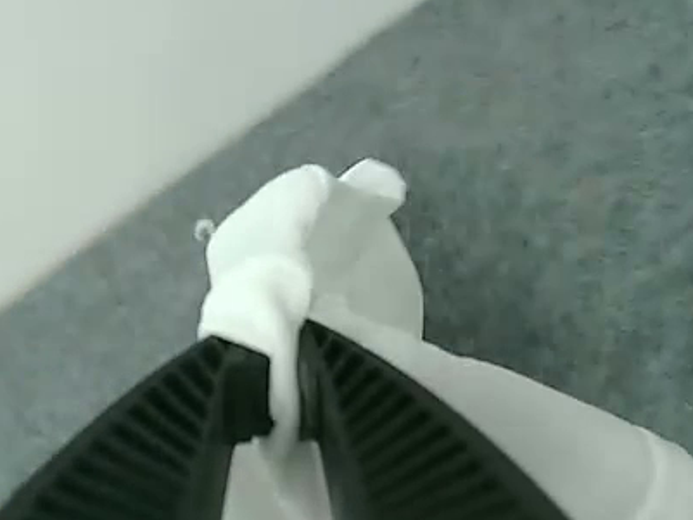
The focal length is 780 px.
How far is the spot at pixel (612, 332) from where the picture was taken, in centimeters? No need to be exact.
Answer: 36 centimeters
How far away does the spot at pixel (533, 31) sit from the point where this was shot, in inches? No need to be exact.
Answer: 18 inches
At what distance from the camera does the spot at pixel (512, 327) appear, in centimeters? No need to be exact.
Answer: 37 centimeters
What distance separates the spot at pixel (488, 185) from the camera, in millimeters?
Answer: 414 millimeters
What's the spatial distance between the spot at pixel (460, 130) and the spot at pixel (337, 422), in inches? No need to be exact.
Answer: 14 inches
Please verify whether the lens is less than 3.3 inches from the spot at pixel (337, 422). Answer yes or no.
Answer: no
